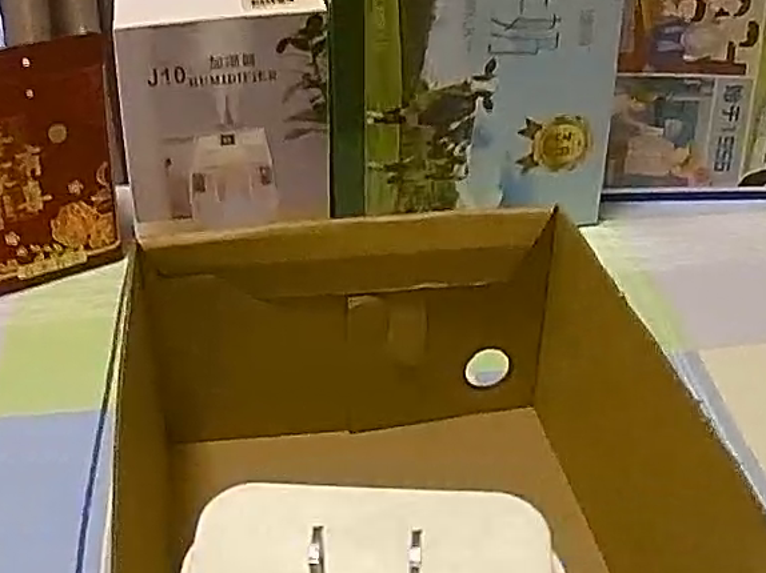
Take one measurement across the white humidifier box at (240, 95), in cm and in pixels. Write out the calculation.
Physical size ~ 13.2 cm
Edge pixels: (119, 105), (326, 89)
Size in the image = sqrt((326 - 119)**2 + (105 - 89)**2) = 208 px
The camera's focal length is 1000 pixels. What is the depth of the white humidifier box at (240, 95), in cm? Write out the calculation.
Depth = focal length * physical size / size in the image = 1000 * 13.2 / 208 = 63.5 cm
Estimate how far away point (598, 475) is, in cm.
46.4
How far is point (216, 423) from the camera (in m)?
0.528
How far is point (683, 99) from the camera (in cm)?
71.2
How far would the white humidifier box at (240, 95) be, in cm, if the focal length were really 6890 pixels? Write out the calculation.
Depth = focal length * physical size / size in the image = 6890 * 13.2 / 208 = 437.2 cm
